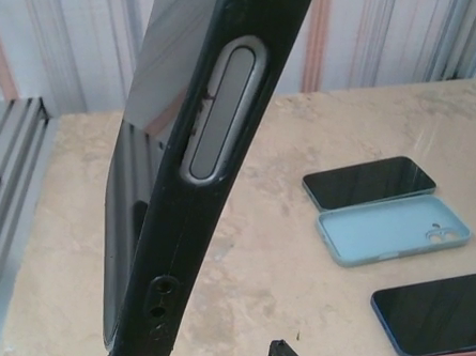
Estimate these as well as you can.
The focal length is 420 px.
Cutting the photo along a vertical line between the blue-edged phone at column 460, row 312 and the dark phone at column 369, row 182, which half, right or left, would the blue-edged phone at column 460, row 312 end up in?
right
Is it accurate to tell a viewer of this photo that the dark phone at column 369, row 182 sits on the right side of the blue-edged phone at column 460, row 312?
no
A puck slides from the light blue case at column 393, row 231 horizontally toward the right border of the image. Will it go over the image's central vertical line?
no
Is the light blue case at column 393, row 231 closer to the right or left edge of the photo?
right
